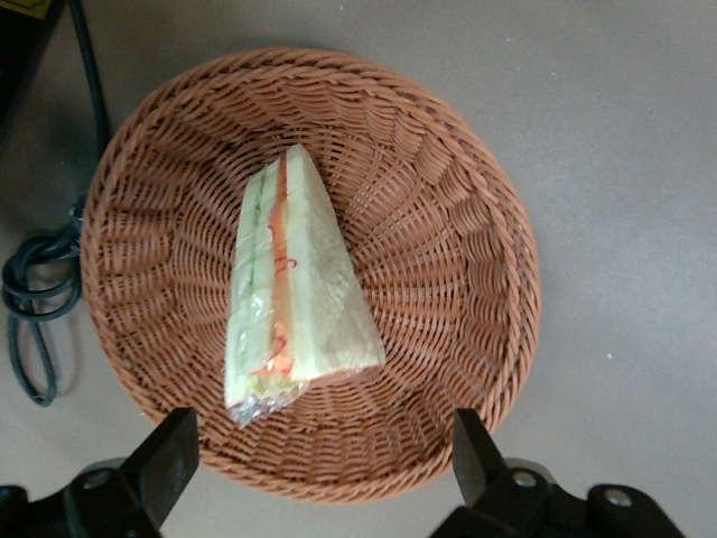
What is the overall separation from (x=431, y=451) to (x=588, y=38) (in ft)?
0.87

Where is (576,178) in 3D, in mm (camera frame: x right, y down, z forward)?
(133, -59, 267)

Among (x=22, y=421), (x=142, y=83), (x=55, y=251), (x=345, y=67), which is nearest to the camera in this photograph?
(x=345, y=67)

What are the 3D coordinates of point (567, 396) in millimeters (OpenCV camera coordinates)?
(146, 86, 307)

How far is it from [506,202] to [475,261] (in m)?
0.05

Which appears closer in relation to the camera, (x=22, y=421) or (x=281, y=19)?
(x=281, y=19)

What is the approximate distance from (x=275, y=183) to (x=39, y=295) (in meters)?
0.23

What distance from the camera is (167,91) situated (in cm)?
24.4

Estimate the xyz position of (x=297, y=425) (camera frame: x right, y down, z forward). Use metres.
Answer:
(-0.050, 0.116, 0.335)

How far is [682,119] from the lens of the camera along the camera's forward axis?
0.25 metres

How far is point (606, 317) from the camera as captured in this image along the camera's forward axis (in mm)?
287

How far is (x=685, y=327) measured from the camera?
0.28 metres

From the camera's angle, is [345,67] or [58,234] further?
[58,234]

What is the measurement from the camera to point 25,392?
40.0 cm

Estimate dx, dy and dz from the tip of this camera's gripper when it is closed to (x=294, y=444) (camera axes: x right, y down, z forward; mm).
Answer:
(-39, 75, 162)

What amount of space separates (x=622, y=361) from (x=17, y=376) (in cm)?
50.3

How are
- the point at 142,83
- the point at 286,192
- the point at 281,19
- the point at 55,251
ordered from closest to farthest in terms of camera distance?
the point at 286,192 → the point at 281,19 → the point at 142,83 → the point at 55,251

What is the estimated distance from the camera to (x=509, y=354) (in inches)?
9.61

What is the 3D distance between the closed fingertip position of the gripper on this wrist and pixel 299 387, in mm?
35

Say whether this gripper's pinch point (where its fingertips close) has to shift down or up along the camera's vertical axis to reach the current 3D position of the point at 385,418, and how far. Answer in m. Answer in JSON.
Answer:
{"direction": "down", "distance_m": 0.054}

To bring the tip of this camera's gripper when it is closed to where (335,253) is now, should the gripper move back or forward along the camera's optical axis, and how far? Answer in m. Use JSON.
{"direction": "forward", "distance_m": 0.088}

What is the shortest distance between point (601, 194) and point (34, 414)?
1.690ft

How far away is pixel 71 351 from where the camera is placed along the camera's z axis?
381 millimetres

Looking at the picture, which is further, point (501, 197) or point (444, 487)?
point (444, 487)

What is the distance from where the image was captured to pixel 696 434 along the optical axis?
0.30 metres

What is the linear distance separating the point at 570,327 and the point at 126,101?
34.9cm

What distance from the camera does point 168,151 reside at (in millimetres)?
275
